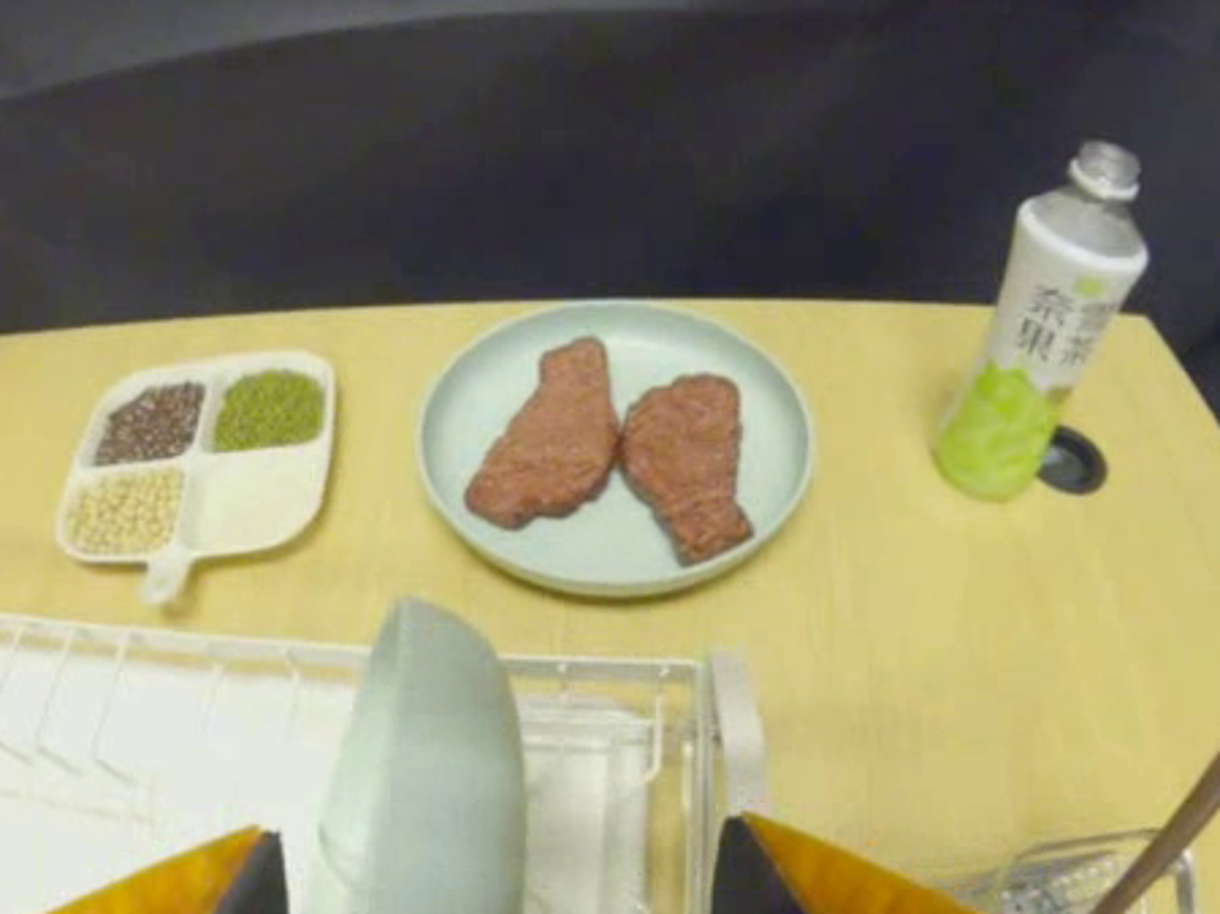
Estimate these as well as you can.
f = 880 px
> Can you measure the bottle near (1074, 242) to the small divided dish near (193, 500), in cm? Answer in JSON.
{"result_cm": 45.0}
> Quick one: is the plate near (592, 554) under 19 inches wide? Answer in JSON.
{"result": true}
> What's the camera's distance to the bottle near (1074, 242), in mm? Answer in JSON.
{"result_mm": 286}
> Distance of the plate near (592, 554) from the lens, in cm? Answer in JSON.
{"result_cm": 41.1}
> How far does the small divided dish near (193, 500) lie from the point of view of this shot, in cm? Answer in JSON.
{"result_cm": 45.2}
